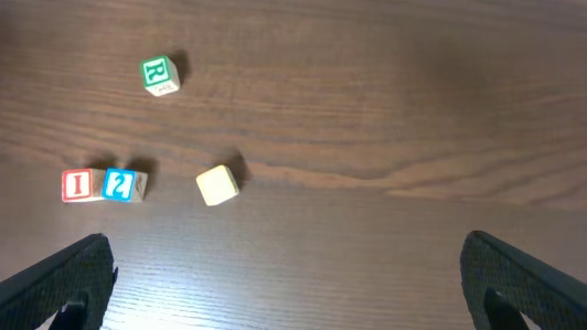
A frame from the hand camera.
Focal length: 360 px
Question: how wide would u say the red-and-white block is
Answer in mm.
Answer: 38 mm.

Question: Give the depth of the red-and-white block relative to the camera. Answer in mm.
Answer: 352 mm.

